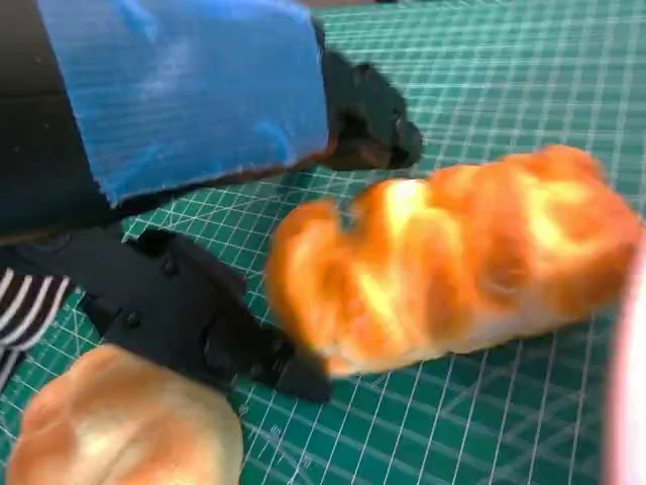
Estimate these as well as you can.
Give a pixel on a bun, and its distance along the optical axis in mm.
(122, 424), 114 millimeters

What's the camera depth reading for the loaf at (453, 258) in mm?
104

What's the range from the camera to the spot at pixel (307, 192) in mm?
196

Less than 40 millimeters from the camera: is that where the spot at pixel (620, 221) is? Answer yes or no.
no

